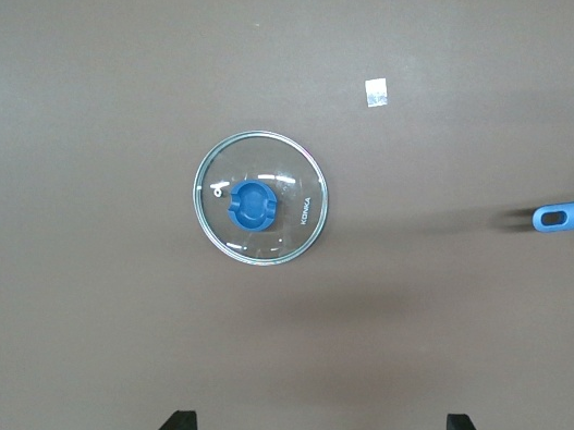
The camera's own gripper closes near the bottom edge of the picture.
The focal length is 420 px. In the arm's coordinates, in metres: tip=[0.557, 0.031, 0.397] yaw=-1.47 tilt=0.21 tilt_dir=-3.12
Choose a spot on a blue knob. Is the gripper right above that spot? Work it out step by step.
Blue knob: at (254, 201)
Going straight down, the gripper lands at: (347, 219)
Offset right in the image ≈ -0.106 m
Offset up in the image ≈ 0.034 m
Image right, in the arm's axes = (cos(yaw), sin(yaw)) = (cos(-1.47), sin(-1.47)) = (0.101, -0.995)
Image up, in the arm's axes = (-sin(yaw), cos(yaw)) = (0.995, 0.101)
Move = offset right × image right + offset up × image up = -0.106 × (0.101, -0.995) + 0.034 × (0.995, 0.101) = (0.023, 0.109) m
Target = tip + move = (0.557, 0.031) + (0.023, 0.109) = (0.580, 0.140) m
Distance to move = √(0.023² + 0.109²) = 0.111 m
Lined up (within 0.02 m)? 0.111 ≥ 0.02, so no
